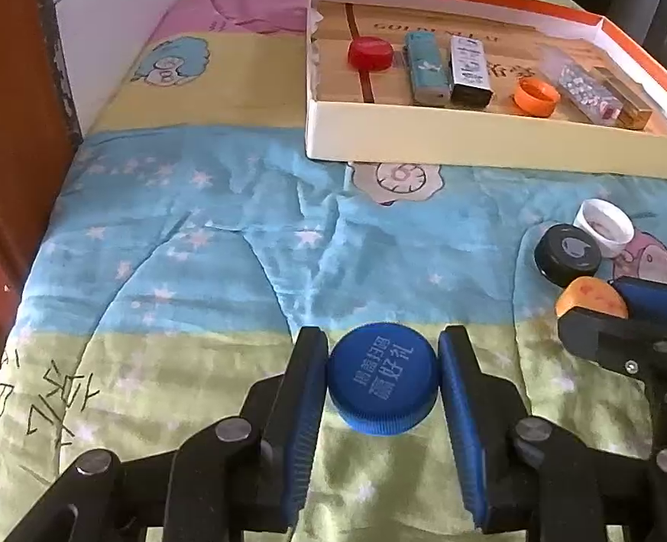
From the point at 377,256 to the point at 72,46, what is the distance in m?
0.192

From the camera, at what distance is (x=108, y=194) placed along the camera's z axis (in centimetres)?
20.0

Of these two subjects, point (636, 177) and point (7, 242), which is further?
point (636, 177)

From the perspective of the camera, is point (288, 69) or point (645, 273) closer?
point (645, 273)

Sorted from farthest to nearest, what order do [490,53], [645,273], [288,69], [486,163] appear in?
[490,53], [288,69], [486,163], [645,273]

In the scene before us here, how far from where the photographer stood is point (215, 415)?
0.142 metres

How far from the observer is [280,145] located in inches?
9.09

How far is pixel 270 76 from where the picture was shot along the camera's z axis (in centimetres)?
27.6

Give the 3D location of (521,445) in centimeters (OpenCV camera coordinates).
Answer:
(3.2, 3.2, 7.5)

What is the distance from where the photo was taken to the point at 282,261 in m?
0.184

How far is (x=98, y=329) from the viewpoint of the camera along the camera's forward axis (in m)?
0.157

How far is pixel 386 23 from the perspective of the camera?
346 millimetres

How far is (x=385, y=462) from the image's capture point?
137 mm

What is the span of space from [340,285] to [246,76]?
0.169m

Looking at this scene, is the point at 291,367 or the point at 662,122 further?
the point at 662,122

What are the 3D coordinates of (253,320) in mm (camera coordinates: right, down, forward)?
(-29, 18, 166)

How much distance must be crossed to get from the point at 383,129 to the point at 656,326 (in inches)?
5.78

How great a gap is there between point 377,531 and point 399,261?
0.105m

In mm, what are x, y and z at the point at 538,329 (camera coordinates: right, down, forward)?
(80, 25, 173)

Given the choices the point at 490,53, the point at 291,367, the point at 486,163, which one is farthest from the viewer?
the point at 490,53

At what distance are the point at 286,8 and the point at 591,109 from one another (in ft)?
0.863

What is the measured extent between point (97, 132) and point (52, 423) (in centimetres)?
16.4

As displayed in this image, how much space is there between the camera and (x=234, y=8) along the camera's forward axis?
1.149ft
